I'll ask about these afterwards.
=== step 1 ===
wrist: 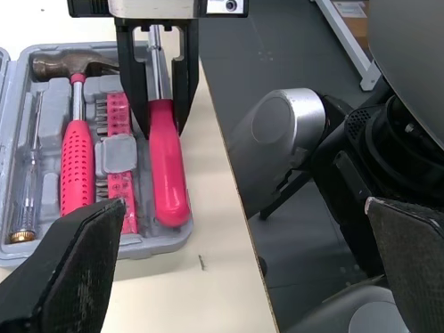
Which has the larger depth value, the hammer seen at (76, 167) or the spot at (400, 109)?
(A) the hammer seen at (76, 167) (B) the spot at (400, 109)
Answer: B
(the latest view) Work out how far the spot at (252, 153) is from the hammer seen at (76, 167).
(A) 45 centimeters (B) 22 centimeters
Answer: B
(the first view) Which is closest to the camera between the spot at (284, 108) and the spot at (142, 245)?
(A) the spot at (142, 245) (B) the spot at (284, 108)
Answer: A
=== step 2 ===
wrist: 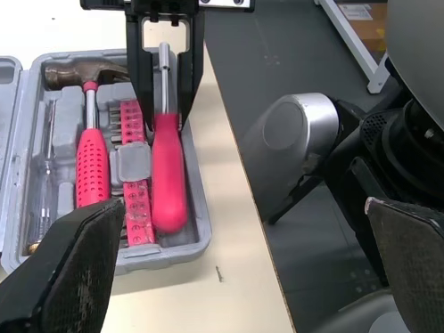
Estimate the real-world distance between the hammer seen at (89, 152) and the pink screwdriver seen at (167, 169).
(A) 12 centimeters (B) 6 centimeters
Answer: B
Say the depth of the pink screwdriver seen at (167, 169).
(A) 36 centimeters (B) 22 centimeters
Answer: B
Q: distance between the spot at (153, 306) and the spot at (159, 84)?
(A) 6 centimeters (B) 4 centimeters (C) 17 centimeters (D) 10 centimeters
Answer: C
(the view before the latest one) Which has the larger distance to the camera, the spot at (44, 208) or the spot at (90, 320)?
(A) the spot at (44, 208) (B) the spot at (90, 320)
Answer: A
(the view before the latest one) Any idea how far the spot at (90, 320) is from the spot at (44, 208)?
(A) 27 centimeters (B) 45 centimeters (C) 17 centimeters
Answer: C
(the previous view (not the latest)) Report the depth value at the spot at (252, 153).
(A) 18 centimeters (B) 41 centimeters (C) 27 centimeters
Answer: B
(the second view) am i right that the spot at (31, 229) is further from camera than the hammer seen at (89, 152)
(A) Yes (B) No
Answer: B
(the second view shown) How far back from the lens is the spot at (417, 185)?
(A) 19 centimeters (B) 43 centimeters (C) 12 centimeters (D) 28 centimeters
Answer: D
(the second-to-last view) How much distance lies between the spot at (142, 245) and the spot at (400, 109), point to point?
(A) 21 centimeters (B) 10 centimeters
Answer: A
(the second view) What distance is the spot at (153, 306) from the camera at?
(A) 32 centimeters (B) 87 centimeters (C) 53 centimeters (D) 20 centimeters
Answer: D
